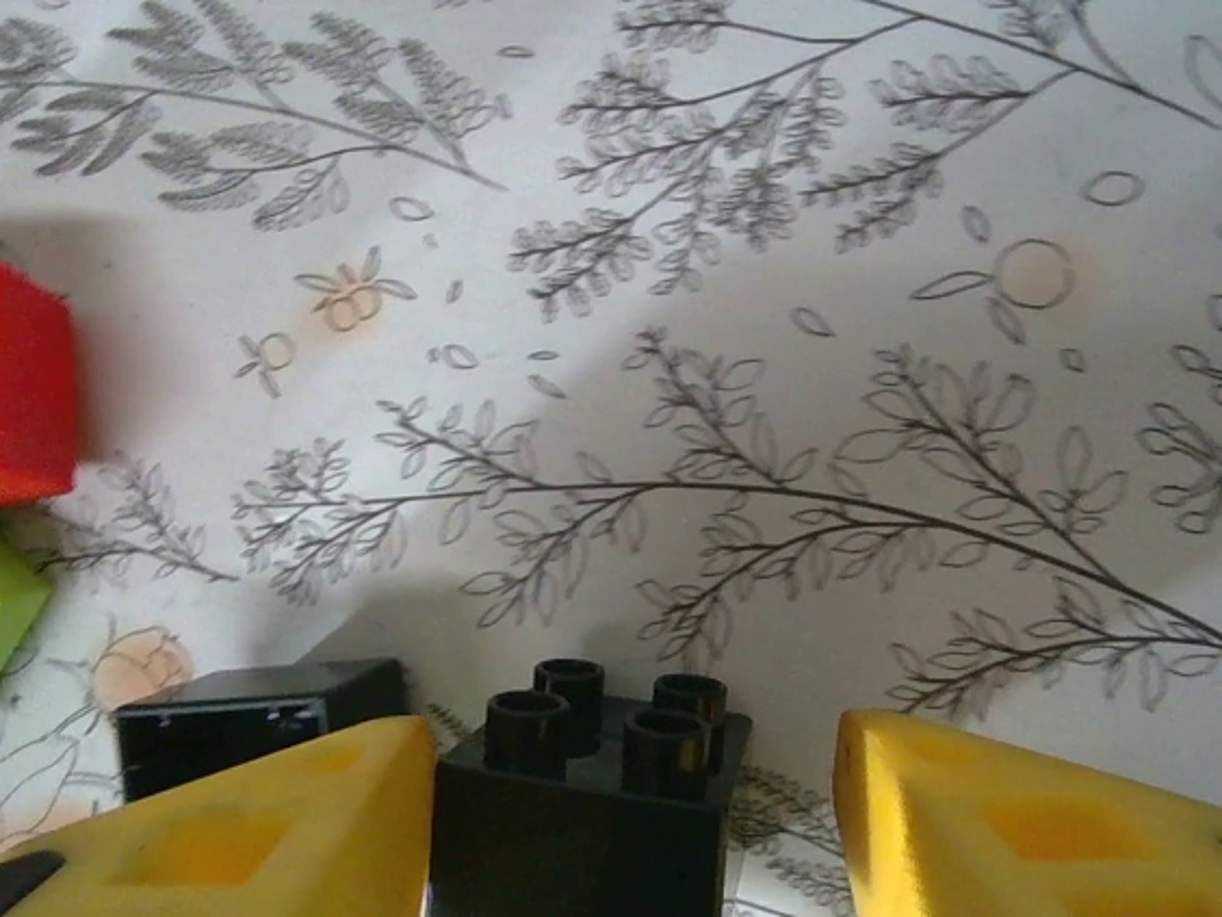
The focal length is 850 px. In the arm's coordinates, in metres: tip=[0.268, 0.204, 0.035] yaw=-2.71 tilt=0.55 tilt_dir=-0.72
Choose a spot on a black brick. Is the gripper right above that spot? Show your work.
Black brick: pixel (577, 859)
Spot straight below the gripper: (636, 757)
Offset right in the image ≈ -0.004 m
Offset up in the image ≈ -0.007 m
Image right, in the arm's axes = (cos(yaw), sin(yaw)) = (cos(-2.71), sin(-2.71)) = (-0.908, -0.418)
Image up, in the arm's axes = (-sin(yaw), cos(yaw)) = (0.418, -0.908)
Move = offset right × image right + offset up × image up = -0.004 × (-0.908, -0.418) + (-0.007) × (0.418, -0.908) = (0.001, 0.008) m
Target = tip + move = (0.268, 0.204) + (0.001, 0.008) = (0.269, 0.212) m
Distance to move = √(0.001² + 0.008²) = 0.008 m
Lined up (within 0.02 m)? 0.008 < 0.02, so yes
